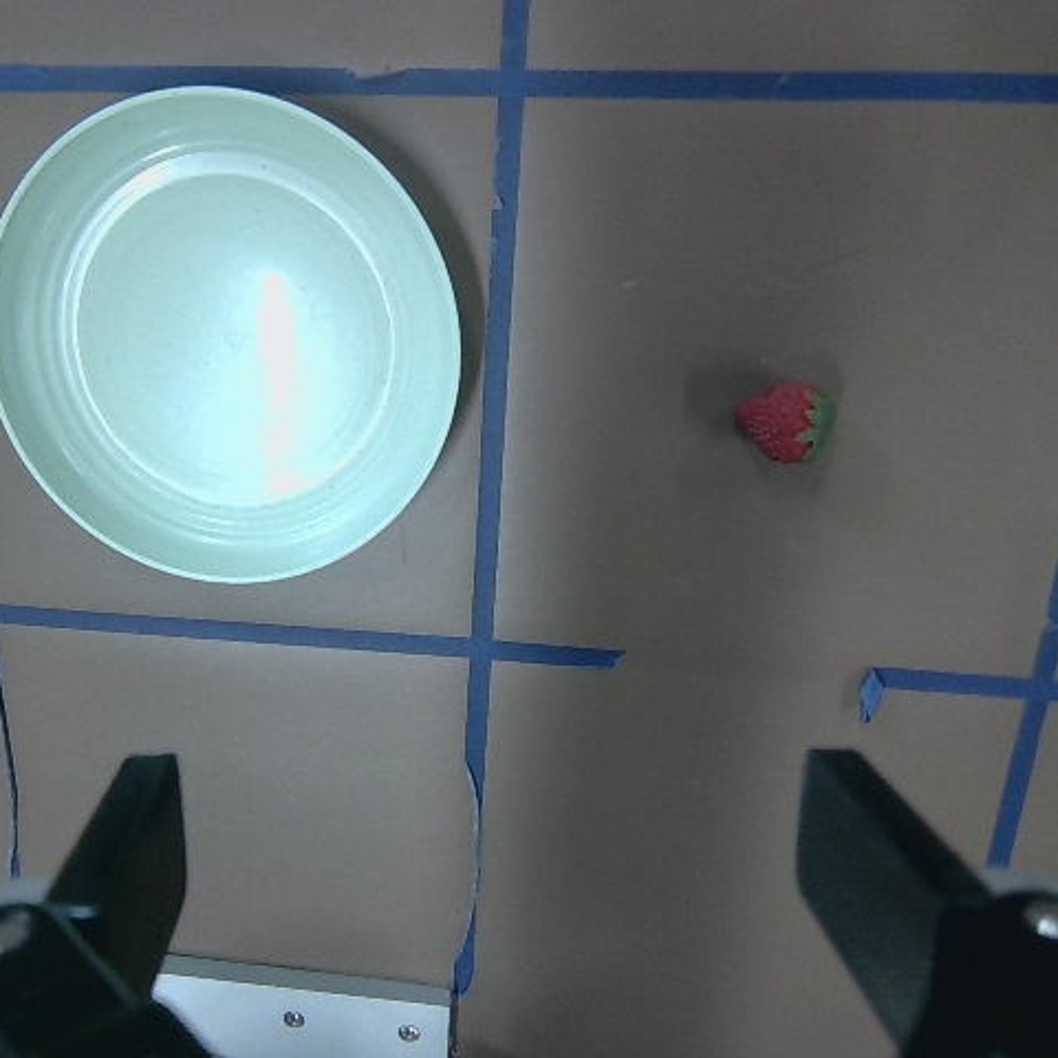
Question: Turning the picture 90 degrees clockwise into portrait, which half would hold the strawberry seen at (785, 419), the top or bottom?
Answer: bottom

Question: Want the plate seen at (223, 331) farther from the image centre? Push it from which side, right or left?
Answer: right

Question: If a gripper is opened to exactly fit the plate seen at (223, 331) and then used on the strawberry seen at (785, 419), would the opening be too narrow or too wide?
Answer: too wide

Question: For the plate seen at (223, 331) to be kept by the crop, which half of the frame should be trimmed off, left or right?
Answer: right

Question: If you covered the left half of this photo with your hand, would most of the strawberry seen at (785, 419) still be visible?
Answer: yes

